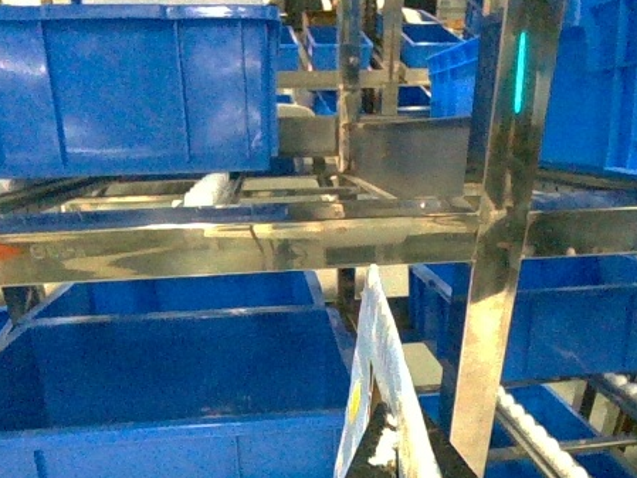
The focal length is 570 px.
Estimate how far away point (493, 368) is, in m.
0.463
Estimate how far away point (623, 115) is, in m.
0.426
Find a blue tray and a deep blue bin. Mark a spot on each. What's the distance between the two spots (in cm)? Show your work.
Blue tray: at (165, 437), depth: about 55.7 cm
Deep blue bin: at (77, 90), depth: about 62.7 cm
Difference across the image: about 38.5 cm
Depth difference = 62.7 - 55.7 = 7.0 cm
Total distance = sqrt(difference across the image^2 + depth difference^2) = sqrt(38.5^2 + 7.0^2) = 39.1 cm
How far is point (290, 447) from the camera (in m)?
0.585
